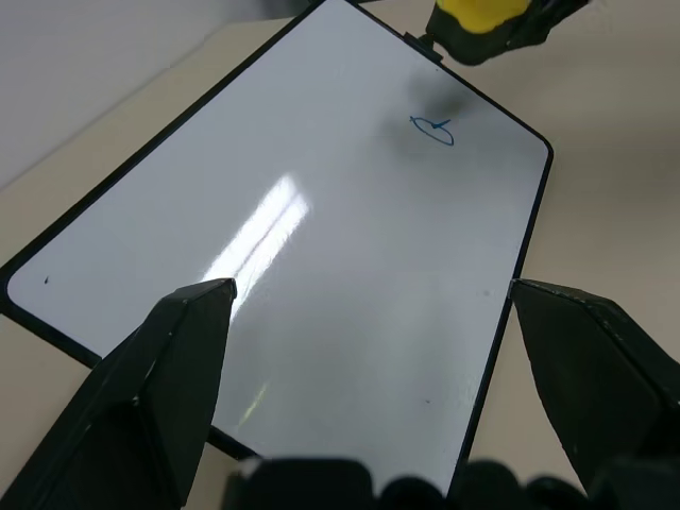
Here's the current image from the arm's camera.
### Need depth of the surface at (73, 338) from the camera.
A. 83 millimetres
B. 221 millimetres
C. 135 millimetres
C

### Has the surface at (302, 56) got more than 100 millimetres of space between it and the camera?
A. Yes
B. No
A

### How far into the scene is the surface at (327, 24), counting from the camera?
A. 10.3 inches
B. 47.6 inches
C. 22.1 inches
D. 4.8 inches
A

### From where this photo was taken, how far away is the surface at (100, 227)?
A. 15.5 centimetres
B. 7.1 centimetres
A

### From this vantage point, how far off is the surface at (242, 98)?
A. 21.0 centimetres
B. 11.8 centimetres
A

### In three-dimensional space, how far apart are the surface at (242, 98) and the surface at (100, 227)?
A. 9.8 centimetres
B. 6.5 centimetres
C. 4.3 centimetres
A

